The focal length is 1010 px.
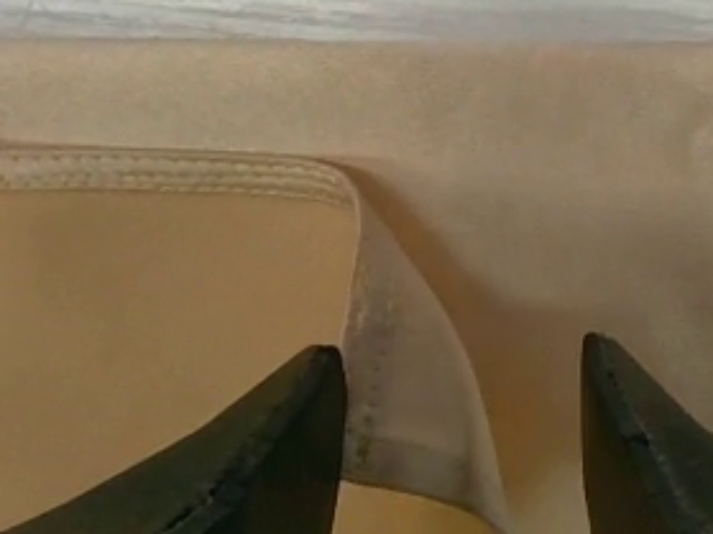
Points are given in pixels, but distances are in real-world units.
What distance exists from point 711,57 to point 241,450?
108mm

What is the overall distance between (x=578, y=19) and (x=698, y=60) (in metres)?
0.022

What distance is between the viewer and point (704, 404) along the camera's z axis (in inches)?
6.94

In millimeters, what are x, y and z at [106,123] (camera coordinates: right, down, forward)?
(-43, -25, 182)

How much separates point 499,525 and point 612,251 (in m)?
0.051

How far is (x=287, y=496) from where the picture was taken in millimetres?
107

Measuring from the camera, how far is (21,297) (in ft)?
0.611

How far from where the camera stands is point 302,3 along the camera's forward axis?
0.177m

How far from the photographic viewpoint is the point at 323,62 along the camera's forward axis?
0.575 feet

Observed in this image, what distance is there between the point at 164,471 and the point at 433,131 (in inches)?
3.61

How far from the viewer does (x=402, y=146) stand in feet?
0.574

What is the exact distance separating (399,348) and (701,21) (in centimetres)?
7.5

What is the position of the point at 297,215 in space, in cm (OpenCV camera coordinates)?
(-1.0, -0.9, 17.8)

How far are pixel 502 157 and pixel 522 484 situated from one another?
0.193 feet

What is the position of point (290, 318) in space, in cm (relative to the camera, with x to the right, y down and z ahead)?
(-1.1, 0.9, 18.2)

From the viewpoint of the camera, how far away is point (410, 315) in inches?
6.65

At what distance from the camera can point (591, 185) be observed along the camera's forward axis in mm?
171

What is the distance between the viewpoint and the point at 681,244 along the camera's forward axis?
171 millimetres
